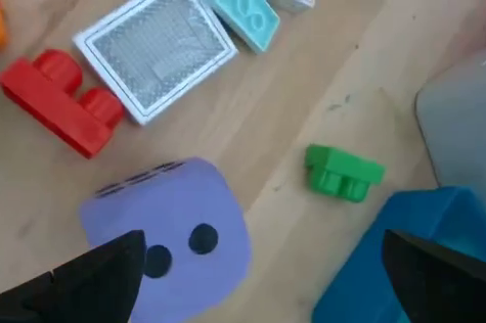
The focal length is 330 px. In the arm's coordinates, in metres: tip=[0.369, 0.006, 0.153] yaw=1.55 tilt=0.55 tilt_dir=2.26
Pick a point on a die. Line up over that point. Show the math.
Die: pixel (167, 242)
Spot straight below the gripper: (193, 218)
Error right in the picture ≈ -0.014 m
Error up in the picture ≈ -0.012 m
Picture right, in the arm's axes = (cos(yaw), sin(yaw)) = (cos(1.55), sin(1.55)) = (0.021, 1.000)
Picture up, in the arm's axes = (-sin(yaw), cos(yaw)) = (-1.000, 0.021)
Move = error right * picture right + error up * picture up = -0.014 * (0.021, 1.000) + (-0.012) * (-1.000, 0.021) = (0.012, -0.014) m
New position = tip + move = (0.369, 0.006) + (0.012, -0.014) = (0.381, -0.008) m
Distance to move = sqrt(0.012^2 + (-0.014)^2) = 0.018 m
Lined up to begin with (within 0.02 m)? 0.018 < 0.02, so yes
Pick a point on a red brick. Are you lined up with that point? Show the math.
Red brick: pixel (64, 96)
Spot straight below the gripper: (193, 218)
Error right in the picture ≈ -0.062 m
Error up in the picture ≈ 0.068 m
Picture right, in the arm's axes = (cos(yaw), sin(yaw)) = (cos(1.55), sin(1.55)) = (0.021, 1.000)
Picture up, in the arm's axes = (-sin(yaw), cos(yaw)) = (-1.000, 0.021)
Move = error right * picture right + error up * picture up = -0.062 * (0.021, 1.000) + 0.068 * (-1.000, 0.021) = (-0.069, -0.061) m
New position = tip + move = (0.369, 0.006) + (-0.069, -0.061) = (0.300, -0.055) m
Distance to move = sqrt((-0.069)^2 + (-0.061)^2) = 0.092 m
Lined up (within 0.02 m)? 0.092 >= 0.02, so no
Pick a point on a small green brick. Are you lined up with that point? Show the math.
Small green brick: pixel (343, 171)
Spot straight below the gripper: (193, 218)
Error right in the picture ≈ 0.145 m
Error up in the picture ≈ 0.028 m
Picture right, in the arm's axes = (cos(yaw), sin(yaw)) = (cos(1.55), sin(1.55)) = (0.021, 1.000)
Picture up, in the arm's axes = (-sin(yaw), cos(yaw)) = (-1.000, 0.021)
Move = error right * picture right + error up * picture up = 0.145 * (0.021, 1.000) + 0.028 * (-1.000, 0.021) = (-0.025, 0.146) m
New position = tip + move = (0.369, 0.006) + (-0.025, 0.146) = (0.344, 0.152) m
Distance to move = sqrt((-0.025)^2 + 0.146^2) = 0.148 m
Lined up (within 0.02 m)? 0.148 >= 0.02, so no
